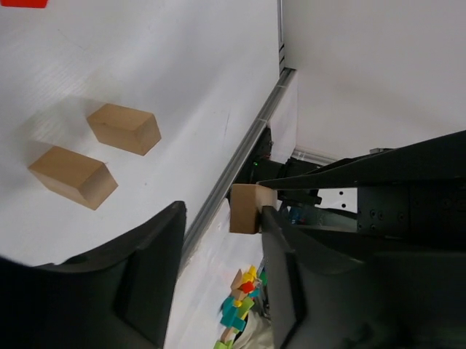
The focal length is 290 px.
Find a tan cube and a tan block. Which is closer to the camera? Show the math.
Tan cube: pixel (121, 127), depth ~ 20.9 cm
Tan block: pixel (248, 198), depth ~ 14.2 cm
Compare the depths: 14.2 < 20.9
Answer: tan block
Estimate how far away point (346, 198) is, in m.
0.477
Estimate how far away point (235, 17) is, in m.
0.380
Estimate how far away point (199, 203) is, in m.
0.438
